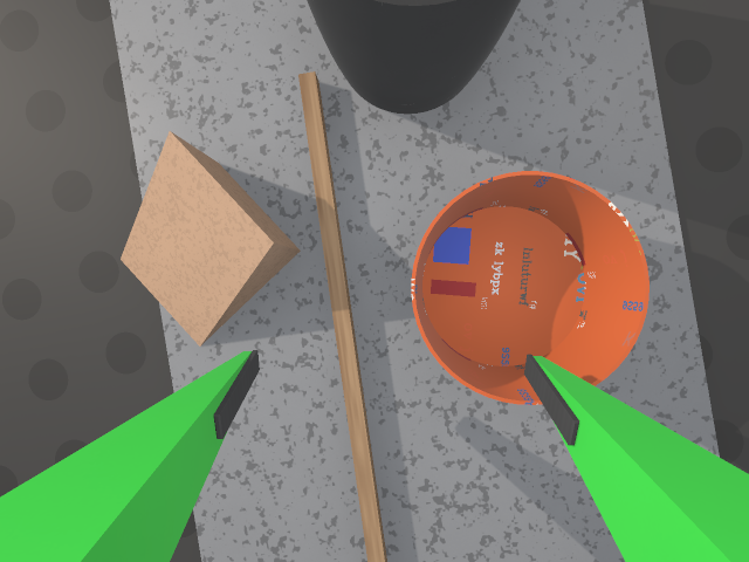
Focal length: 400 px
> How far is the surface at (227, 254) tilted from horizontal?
32 deg
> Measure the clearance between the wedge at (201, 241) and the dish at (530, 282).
54 mm
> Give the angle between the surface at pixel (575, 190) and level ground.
81 deg
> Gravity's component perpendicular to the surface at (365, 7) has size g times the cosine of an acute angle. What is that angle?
90 deg
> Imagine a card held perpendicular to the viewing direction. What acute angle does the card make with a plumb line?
87 deg
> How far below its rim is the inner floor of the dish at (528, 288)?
37 mm
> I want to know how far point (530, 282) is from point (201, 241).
150 mm
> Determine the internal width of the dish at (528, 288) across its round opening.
87 mm
